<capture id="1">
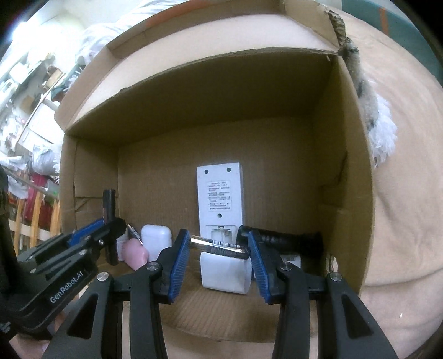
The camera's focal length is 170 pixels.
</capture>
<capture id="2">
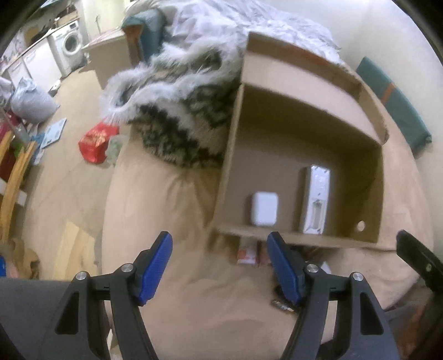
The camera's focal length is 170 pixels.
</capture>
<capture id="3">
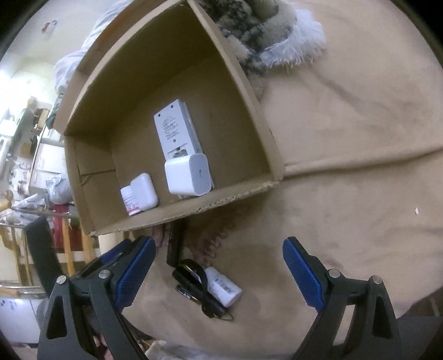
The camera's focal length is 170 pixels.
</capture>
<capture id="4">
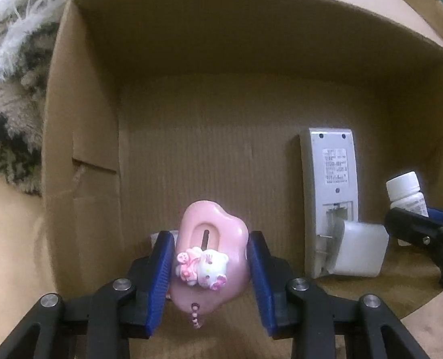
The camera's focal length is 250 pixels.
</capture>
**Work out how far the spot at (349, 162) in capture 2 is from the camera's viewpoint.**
30.0 centimetres

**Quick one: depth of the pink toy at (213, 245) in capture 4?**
10.9 centimetres

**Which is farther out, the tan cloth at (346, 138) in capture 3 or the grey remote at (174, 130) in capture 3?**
the grey remote

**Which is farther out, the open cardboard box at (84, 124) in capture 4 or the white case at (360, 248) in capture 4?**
the white case

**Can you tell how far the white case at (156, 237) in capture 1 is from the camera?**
19.1 centimetres

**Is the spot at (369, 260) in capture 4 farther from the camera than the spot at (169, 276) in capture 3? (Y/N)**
N

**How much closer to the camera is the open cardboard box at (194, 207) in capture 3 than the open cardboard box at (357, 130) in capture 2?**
7.9 centimetres

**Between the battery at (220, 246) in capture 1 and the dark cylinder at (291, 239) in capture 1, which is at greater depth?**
the dark cylinder

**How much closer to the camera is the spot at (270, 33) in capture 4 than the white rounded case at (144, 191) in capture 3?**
10.1 centimetres

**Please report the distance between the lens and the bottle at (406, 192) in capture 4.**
13.1 centimetres

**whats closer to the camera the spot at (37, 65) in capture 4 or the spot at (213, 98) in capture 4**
the spot at (37, 65) in capture 4

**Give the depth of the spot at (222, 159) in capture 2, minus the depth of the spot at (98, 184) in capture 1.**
8.8 centimetres

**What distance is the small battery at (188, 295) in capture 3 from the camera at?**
19.4 centimetres

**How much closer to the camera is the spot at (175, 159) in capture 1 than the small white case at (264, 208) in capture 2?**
5.8 centimetres

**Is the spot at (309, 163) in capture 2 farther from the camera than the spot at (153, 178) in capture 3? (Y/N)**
Y

